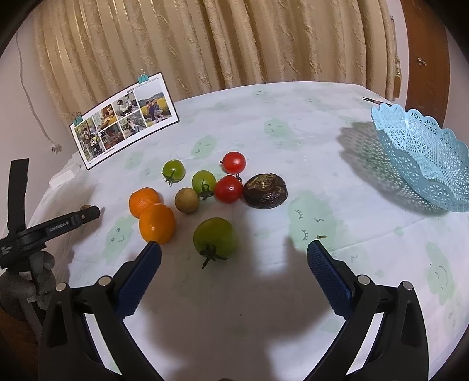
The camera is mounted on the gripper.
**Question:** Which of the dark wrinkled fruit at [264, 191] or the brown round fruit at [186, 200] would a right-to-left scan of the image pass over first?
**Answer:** the dark wrinkled fruit

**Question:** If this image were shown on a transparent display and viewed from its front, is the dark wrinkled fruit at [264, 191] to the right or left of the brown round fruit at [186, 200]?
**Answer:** right

